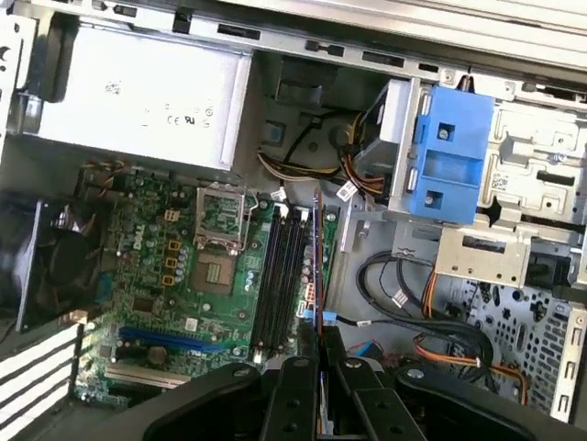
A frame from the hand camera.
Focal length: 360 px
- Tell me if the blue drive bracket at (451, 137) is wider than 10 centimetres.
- No.
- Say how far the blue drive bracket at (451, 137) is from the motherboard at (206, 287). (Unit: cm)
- 27.0 centimetres.
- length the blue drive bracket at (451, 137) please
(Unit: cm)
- 8.1 centimetres.
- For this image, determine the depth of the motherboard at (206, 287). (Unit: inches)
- 14.9 inches.
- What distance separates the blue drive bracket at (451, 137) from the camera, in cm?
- 22.7 centimetres.
